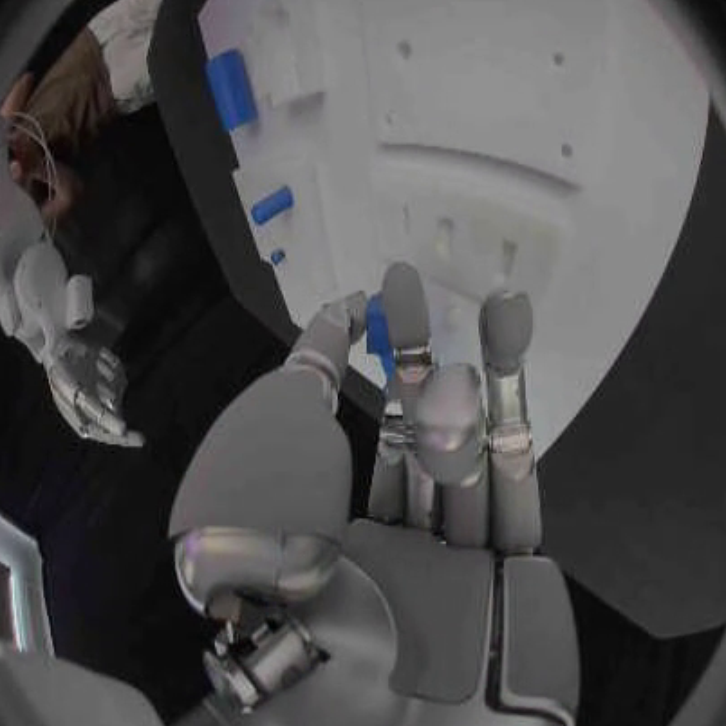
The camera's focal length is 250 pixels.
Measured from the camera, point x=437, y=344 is 19.6 centimetres away.
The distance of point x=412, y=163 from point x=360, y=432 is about 62.8 centimetres.
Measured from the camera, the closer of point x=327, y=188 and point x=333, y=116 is point x=333, y=116.
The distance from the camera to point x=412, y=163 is 12.9 centimetres.
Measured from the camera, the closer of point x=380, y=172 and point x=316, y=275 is point x=380, y=172.
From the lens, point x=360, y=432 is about 70.2 centimetres away.
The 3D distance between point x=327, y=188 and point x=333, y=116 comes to 5.1 centimetres.
